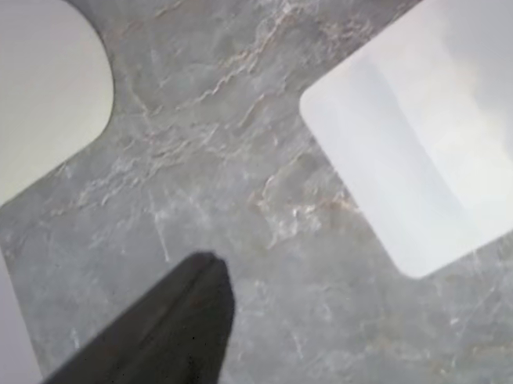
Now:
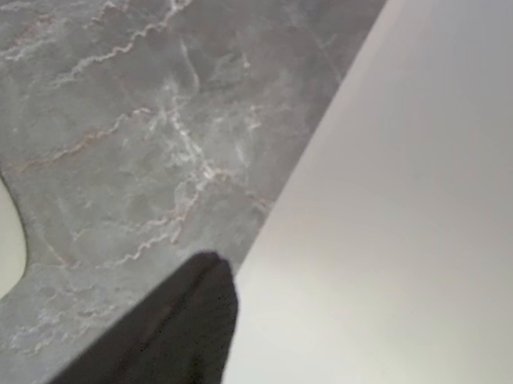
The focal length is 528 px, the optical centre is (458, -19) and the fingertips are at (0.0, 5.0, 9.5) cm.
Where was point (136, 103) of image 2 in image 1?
out of view
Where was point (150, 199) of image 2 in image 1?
[235, 37]
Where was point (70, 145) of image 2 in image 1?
[171, 3]
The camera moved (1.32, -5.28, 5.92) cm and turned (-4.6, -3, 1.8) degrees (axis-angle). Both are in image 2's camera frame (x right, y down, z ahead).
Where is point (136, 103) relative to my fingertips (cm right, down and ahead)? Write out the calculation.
Match in image 1: out of view, so can't triangulate
Depth by eye ≈ 14.3 cm
Right of the camera ≈ -8.8 cm
Down from the camera ≈ 3.1 cm
Offset = (right, down, depth) − fingertips = (-8.8, 3.1, 14.3) − (0.0, 5.0, 9.5) = (-8.8, -1.9, 4.8) cm
Between the fingers? no
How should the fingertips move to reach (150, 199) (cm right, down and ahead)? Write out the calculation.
Match in image 1: (235, 37)
Lens distortion: small
With the camera's turn undone = (235, 37) rotated by (4.6, 3, -1.8) degrees = (269, 0)
Shift in y = 0 − 199 = -199 px
Pixels from centre = 0 − (-19) = 19 px
Depth = (focal length × move down − pixels from centre × move ahead) ÷ shift = (528 × (-5.28) − 19 × 5.92) ÷ (-199) = (-2787.84 − 112.48) ÷ (-199) = -2900.32 ÷ (-199) = 14.6 cm
Right of the camera ≈ -8.6 cm
Down from the camera ≈ 5.6 cm
Offset = (right, down, depth) − fingertips = (-8.6, 5.6, 14.6) − (0.0, 5.0, 9.5) = (-8.6, 0.6, 5.1) cm
Between the fingers? no
